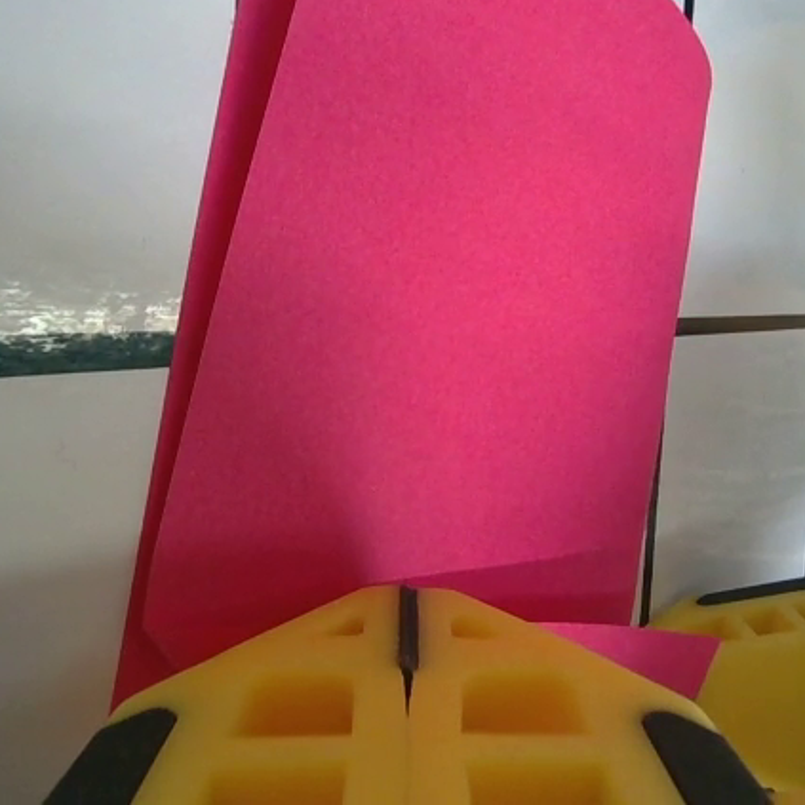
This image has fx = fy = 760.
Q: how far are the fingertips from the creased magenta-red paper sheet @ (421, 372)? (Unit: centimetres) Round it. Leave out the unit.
3
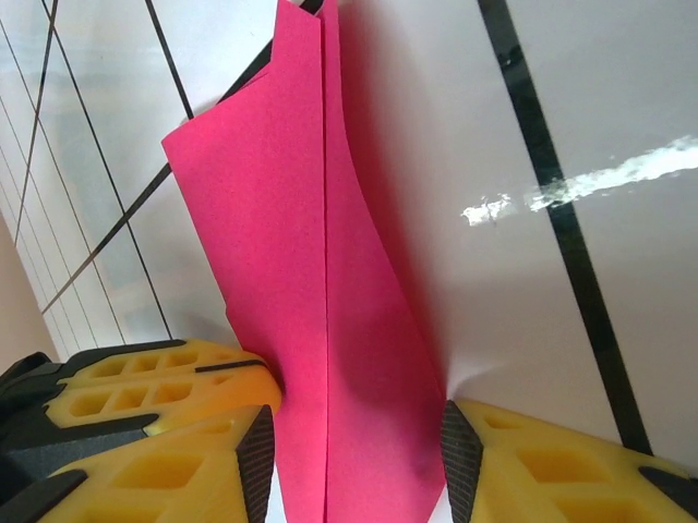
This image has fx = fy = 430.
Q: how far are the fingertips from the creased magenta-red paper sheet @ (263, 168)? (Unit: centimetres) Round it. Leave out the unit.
7
